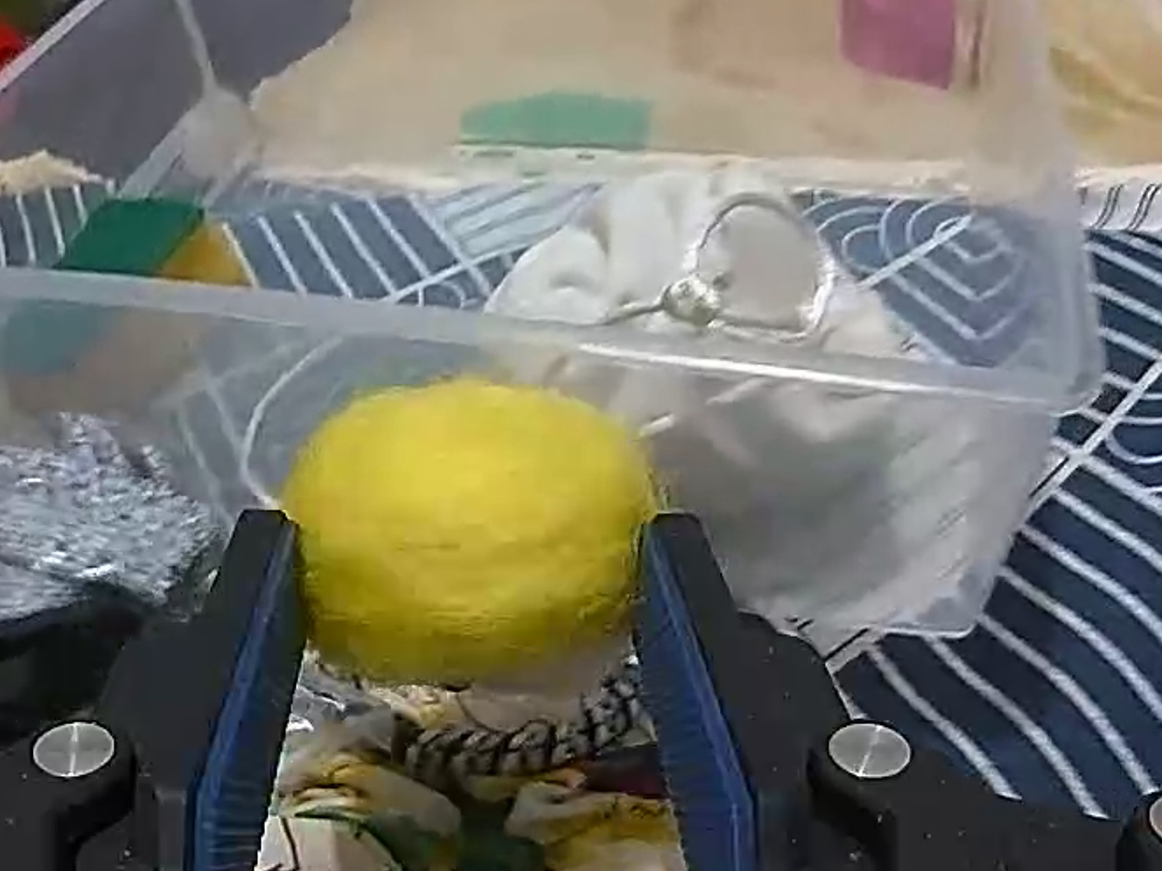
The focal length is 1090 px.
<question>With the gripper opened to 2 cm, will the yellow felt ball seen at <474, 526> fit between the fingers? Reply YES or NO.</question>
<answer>NO.</answer>
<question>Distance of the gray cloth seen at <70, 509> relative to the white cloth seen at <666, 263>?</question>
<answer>approx 11.8 cm</answer>
